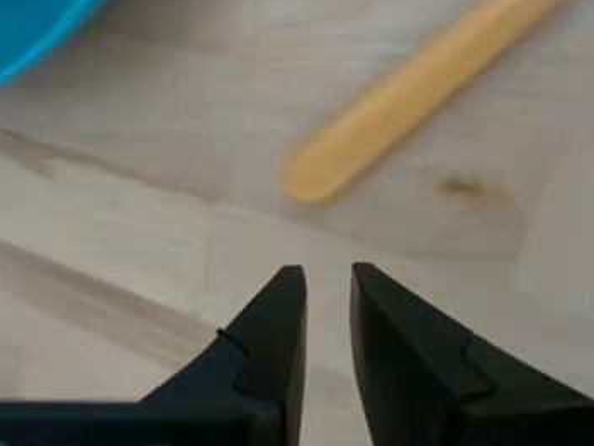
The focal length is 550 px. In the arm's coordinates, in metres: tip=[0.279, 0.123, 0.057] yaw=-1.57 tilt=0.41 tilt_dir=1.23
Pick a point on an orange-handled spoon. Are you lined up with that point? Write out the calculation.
Orange-handled spoon: at (431, 63)
Where the gripper would land: (389, 207)
Error right in the picture ~ 0.011 m
Error up in the picture ~ 0.043 m
Picture right, in the arm's axes = (cos(yaw), sin(yaw)) = (cos(-1.57), sin(-1.57)) = (0.001, -1.000)
Picture up, in the arm's axes = (-sin(yaw), cos(yaw)) = (1.000, 0.001)
Move = error right * picture right + error up * picture up = 0.011 * (0.001, -1.000) + 0.043 * (1.000, 0.001) = (0.043, -0.011) m
New position = tip + move = (0.279, 0.123) + (0.043, -0.011) = (0.322, 0.112) m
Length of the move = sqrt(0.043**2 + (-0.011)**2) = 0.044 m
Lined up (within 0.02 m)? 0.044 >= 0.02, so no
